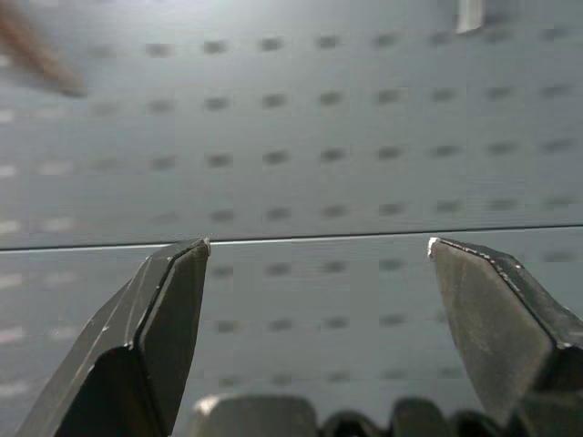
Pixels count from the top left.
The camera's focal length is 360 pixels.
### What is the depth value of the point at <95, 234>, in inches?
8.1 in

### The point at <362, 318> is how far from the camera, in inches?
8.2 in

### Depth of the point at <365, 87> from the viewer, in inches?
8.1 in

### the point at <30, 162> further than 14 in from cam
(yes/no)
no

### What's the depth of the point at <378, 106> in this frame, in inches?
8.1 in

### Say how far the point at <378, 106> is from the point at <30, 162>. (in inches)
7.9 in

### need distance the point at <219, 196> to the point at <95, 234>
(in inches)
2.9 in

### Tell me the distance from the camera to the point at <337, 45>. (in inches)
8.1 in

